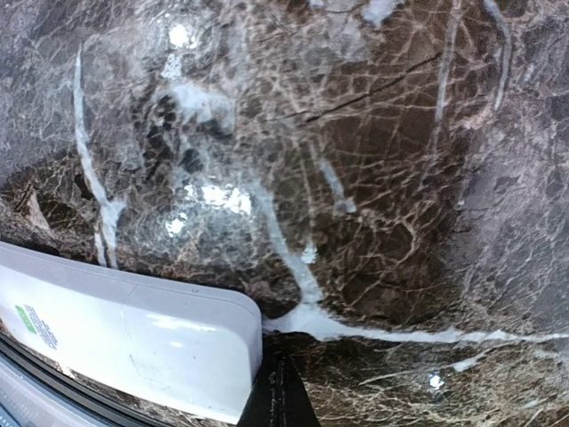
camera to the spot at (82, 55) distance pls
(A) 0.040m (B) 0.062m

(B)

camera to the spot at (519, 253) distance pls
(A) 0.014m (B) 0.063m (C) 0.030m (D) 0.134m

(B)

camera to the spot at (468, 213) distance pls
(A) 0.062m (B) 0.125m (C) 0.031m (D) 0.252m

(A)

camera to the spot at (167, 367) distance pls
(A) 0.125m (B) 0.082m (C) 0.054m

(B)

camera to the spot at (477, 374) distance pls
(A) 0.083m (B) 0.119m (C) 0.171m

(A)

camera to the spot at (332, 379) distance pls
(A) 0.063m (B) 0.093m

(B)

